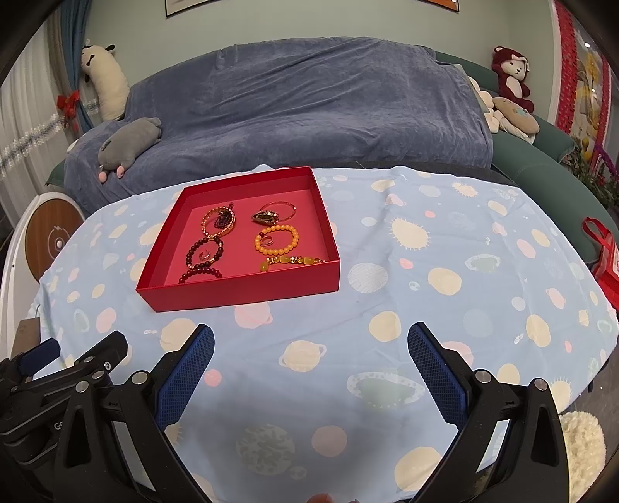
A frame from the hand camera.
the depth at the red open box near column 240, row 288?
approx. 24.5 centimetres
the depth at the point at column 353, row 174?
approx. 47.5 centimetres
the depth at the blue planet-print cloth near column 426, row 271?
approx. 28.4 centimetres
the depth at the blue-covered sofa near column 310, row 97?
approx. 102.8 centimetres
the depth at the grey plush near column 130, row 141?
approx. 84.4 centimetres
